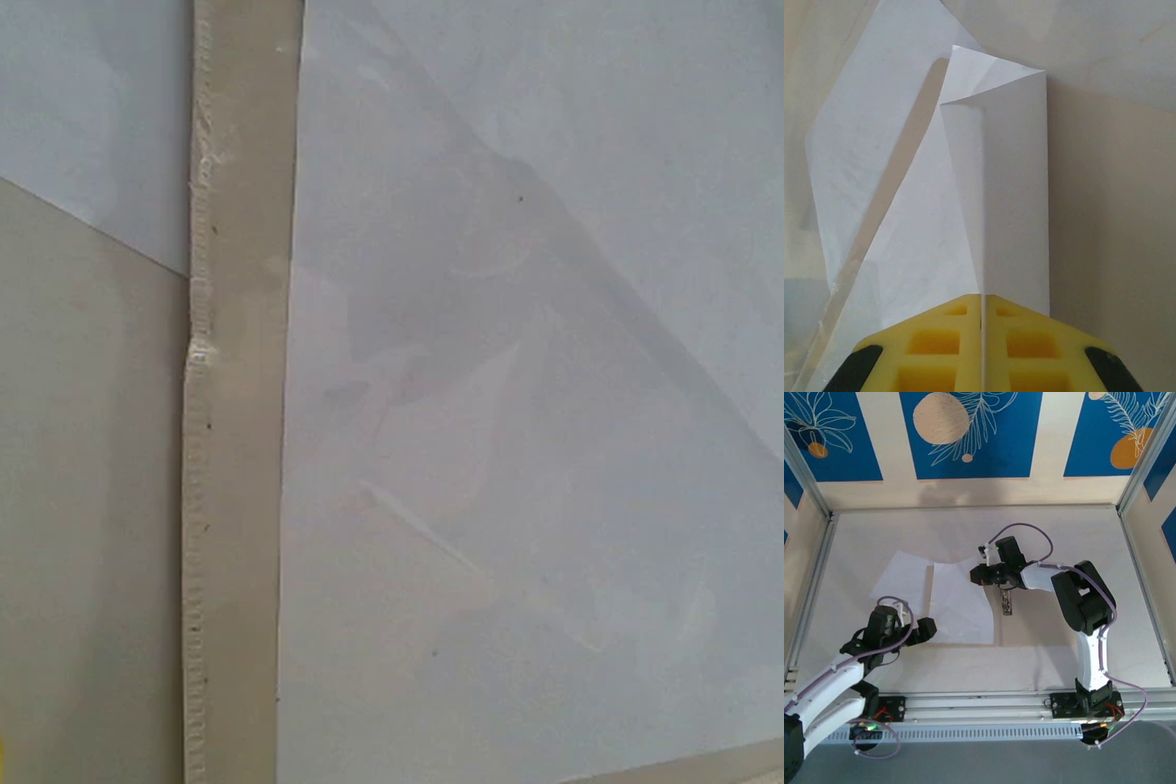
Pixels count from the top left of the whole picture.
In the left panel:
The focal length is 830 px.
Robot self-check: advance 0.03 metres in gripper direction; still short of the folder at pixel (x=236, y=538)? Answer in JSON.
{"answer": true}
Estimate how far the folder at pixel (x=236, y=538) sits to the left or right of the gripper tips. Measure in m. Answer in JSON. Positive means right.
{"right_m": -0.027}
